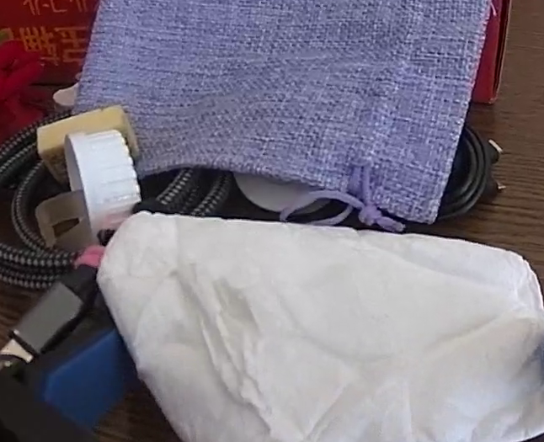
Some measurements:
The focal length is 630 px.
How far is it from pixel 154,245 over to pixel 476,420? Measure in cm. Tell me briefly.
About 7.4 cm apart.
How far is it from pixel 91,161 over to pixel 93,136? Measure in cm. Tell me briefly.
About 1.0 cm apart.
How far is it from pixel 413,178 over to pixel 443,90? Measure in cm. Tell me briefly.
About 2.9 cm apart.
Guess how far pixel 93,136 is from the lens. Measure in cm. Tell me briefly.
About 18.0 cm from the camera.
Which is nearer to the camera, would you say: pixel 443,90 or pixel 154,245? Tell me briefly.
Going with pixel 154,245.
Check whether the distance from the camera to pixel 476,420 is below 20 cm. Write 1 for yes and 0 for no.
1
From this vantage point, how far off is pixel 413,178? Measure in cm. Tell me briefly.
Looks like 17.1 cm.
